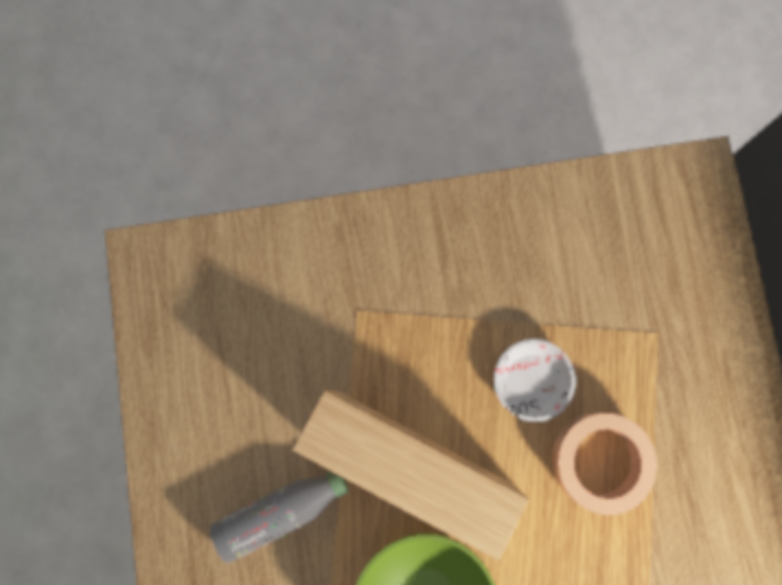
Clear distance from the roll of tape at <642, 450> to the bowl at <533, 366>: 2.0cm
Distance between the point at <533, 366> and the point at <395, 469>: 21.7cm
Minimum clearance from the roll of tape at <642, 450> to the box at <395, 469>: 4.6cm
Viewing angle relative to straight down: 9 degrees
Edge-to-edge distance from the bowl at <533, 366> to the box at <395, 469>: 7.0cm
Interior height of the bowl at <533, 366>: 2.3cm
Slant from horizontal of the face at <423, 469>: 0 degrees
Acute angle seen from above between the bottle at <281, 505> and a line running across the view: 26 degrees
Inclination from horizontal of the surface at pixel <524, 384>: 0 degrees
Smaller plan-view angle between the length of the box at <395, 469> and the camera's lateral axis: 28 degrees
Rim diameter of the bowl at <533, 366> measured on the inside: 8.5cm
